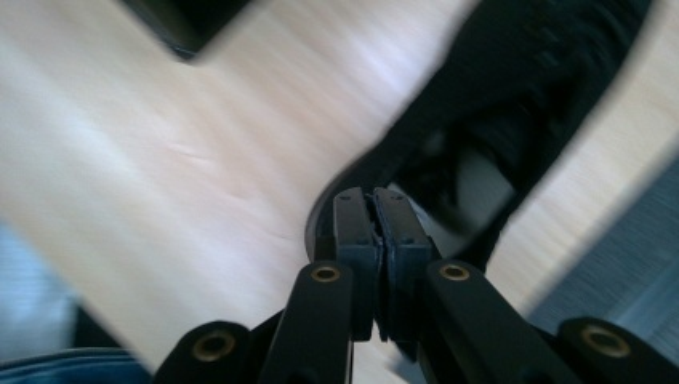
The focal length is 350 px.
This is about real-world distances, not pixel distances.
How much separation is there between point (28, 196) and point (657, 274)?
1219mm

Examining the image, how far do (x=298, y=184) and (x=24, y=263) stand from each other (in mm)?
228

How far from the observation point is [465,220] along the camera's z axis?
22.3 centimetres

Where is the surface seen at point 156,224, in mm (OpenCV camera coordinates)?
(-116, 21, 220)

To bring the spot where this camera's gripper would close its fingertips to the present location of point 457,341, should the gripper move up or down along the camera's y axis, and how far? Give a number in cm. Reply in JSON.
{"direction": "down", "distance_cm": 1.8}

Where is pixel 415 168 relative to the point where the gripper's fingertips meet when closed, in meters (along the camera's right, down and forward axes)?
(0.040, -0.021, 0.109)

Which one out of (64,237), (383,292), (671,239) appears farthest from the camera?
(671,239)

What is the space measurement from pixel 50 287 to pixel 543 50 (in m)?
0.396

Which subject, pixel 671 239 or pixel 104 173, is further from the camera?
pixel 671 239

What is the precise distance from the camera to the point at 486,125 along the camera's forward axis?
0.225 m

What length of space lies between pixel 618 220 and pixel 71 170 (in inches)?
43.08

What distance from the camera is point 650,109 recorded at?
0.233m

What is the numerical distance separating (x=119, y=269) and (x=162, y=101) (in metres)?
0.110

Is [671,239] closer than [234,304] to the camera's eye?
No

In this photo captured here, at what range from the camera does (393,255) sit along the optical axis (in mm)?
79

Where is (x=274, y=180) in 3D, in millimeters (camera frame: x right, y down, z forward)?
(-41, -8, 223)

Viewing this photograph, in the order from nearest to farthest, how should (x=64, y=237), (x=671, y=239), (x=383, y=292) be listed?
(x=383, y=292) → (x=64, y=237) → (x=671, y=239)

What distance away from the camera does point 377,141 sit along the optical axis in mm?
226

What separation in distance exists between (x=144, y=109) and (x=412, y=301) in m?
0.215

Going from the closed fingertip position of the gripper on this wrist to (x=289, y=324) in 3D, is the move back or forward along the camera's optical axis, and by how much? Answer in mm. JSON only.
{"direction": "back", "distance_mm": 55}

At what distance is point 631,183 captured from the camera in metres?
0.231

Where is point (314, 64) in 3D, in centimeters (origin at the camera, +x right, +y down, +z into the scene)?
(-1.6, -8.3, 22.6)

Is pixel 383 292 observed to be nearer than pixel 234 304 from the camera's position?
Yes

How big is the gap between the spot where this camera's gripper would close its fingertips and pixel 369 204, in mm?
4

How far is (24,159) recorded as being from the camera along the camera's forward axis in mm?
219

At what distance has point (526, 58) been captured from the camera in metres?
0.226

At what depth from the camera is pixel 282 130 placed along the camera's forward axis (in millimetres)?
224
